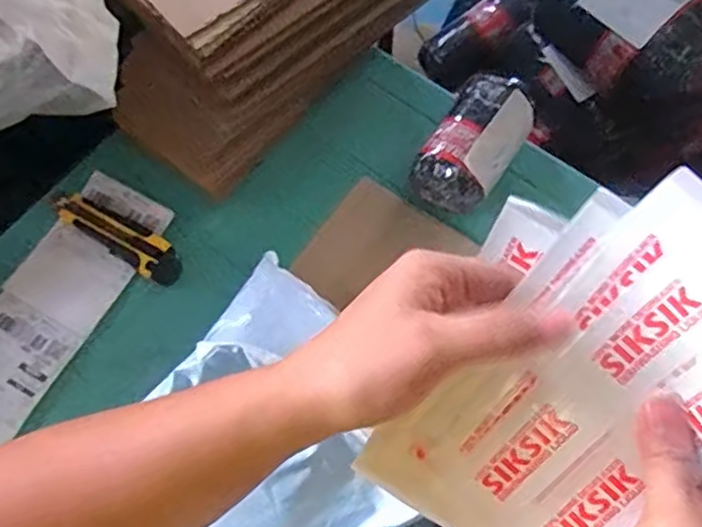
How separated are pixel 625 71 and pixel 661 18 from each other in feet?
0.21

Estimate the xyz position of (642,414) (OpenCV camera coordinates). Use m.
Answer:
(0.130, 0.067, 0.303)

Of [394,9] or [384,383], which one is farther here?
[394,9]

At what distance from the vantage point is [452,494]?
1.093 feet

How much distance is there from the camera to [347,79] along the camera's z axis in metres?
0.72

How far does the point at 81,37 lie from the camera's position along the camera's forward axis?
47.8 centimetres

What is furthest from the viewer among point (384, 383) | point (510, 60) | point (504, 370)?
point (510, 60)

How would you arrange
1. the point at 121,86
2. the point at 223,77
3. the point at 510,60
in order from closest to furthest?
the point at 223,77, the point at 121,86, the point at 510,60

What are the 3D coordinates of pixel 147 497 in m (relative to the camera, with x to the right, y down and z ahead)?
(-0.089, 0.102, 0.296)

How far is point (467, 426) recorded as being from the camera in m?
0.32

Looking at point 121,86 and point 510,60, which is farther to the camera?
point 510,60

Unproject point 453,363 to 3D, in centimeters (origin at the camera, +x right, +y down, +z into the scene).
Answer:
(4.0, 3.9, 26.8)

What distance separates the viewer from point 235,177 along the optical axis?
2.297 feet

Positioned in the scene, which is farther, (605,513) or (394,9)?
(394,9)

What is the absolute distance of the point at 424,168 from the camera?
2.160 ft

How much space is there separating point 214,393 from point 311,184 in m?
0.44

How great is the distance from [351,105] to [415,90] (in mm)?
70

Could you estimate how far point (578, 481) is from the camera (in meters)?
0.32

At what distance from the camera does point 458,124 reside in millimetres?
663

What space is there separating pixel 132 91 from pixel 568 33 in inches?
21.10

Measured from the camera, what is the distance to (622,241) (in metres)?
0.29

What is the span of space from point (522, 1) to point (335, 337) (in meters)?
0.84

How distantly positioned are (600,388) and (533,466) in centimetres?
4.9
